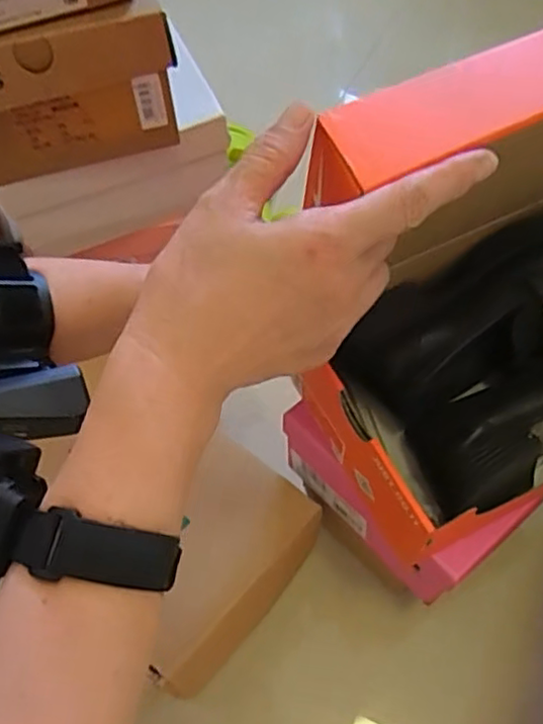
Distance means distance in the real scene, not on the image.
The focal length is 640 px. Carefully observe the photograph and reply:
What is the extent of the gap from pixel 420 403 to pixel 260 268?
254 millimetres

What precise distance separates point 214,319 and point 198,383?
1.07 inches

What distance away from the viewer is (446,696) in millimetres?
860

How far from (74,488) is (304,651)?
866mm

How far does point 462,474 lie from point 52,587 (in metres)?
0.304

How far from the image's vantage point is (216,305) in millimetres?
263

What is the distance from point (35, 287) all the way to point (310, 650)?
829 millimetres

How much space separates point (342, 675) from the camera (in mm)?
945

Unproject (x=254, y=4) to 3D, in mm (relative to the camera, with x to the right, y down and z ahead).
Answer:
(-33, -828, 1682)

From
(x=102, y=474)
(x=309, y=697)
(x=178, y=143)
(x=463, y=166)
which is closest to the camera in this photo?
(x=102, y=474)

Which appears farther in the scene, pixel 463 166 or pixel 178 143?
pixel 178 143

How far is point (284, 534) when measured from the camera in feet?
1.850

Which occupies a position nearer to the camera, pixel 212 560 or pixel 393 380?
pixel 393 380

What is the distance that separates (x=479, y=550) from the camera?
0.464 metres

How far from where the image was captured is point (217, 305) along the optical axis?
0.263 metres

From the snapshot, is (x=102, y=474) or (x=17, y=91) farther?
(x=17, y=91)

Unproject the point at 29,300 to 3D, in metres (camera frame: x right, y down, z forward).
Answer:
(-0.125, -0.028, 0.354)

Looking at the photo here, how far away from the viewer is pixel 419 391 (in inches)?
18.87

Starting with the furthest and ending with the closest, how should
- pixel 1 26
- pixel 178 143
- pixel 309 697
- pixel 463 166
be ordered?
pixel 309 697 → pixel 178 143 → pixel 1 26 → pixel 463 166

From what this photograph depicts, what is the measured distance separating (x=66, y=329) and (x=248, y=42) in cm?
154.7

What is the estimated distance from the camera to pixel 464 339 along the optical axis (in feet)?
1.570

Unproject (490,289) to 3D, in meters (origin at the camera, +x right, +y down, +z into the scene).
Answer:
(0.166, -0.050, 0.488)

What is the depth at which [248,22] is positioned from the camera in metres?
1.699
